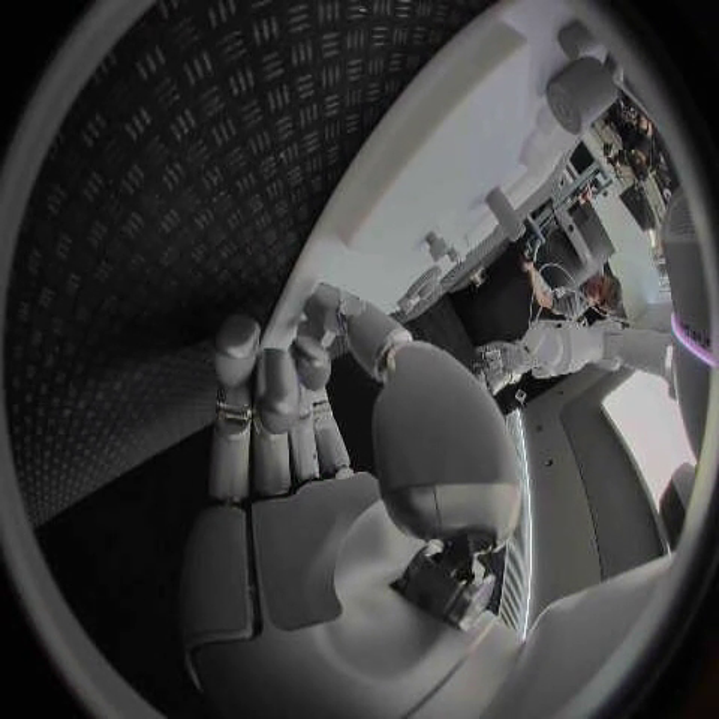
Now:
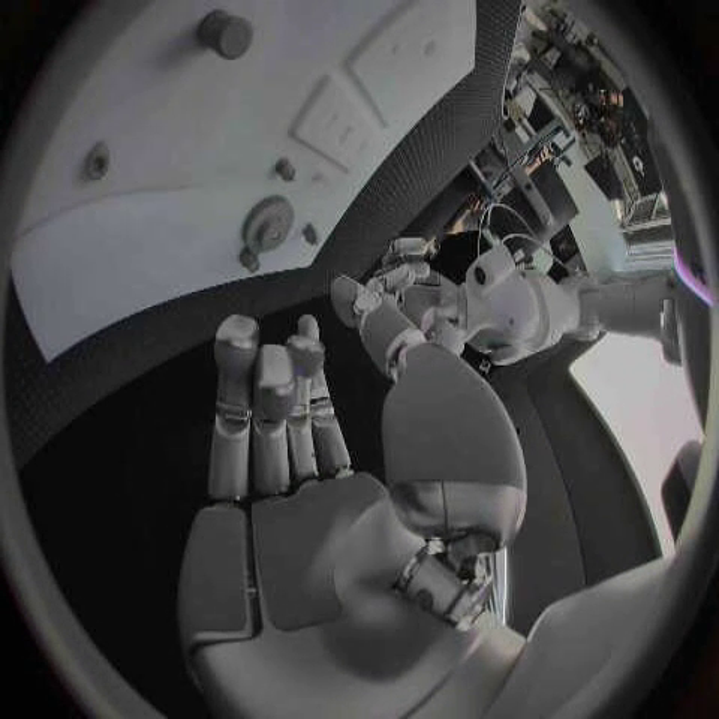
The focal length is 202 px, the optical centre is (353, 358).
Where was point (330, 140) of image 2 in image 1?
[475, 236]
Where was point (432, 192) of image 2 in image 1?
[497, 244]
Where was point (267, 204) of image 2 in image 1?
[432, 271]
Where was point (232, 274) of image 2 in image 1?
[386, 311]
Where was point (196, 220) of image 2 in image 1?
[404, 278]
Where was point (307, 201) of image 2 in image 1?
[443, 266]
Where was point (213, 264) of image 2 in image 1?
[386, 304]
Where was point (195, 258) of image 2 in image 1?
[384, 300]
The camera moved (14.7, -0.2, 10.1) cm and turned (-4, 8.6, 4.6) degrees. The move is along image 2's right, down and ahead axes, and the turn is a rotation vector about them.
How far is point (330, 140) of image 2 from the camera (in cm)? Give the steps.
Match in image 1: (475, 236)
Lens distortion: too large to triangulate
Depth by eye ≈ 14.9 cm
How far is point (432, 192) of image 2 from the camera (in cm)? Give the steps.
Match in image 1: (497, 244)
Lens distortion: too large to triangulate
Depth by eye ≈ 47.7 cm
